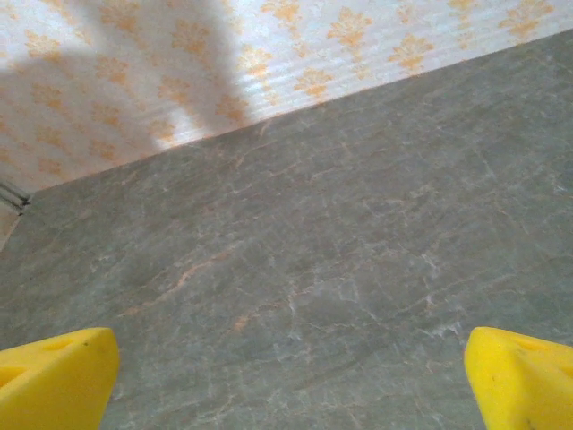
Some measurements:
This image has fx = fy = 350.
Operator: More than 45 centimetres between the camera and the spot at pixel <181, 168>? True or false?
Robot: true
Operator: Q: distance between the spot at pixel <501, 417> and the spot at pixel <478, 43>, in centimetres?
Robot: 52.5 centimetres
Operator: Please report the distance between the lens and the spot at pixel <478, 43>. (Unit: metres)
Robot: 0.474 metres
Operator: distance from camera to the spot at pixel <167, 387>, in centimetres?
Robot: 36.8 centimetres
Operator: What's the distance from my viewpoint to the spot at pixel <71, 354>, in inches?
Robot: 3.0 inches
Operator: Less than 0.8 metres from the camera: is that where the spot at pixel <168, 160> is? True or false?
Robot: true
